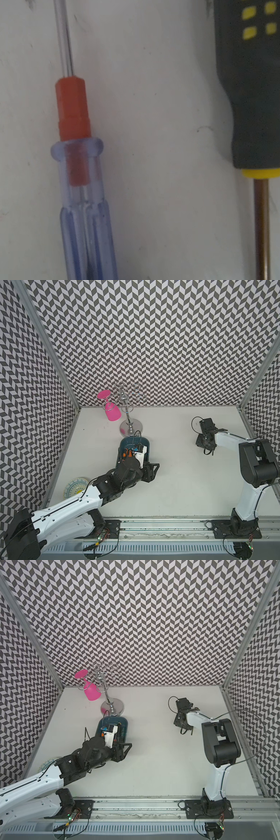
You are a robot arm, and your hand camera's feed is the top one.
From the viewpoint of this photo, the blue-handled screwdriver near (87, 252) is 3.3 inches away.
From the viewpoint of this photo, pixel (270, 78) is 3.6 inches away.
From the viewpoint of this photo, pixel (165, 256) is 4.0 inches away.
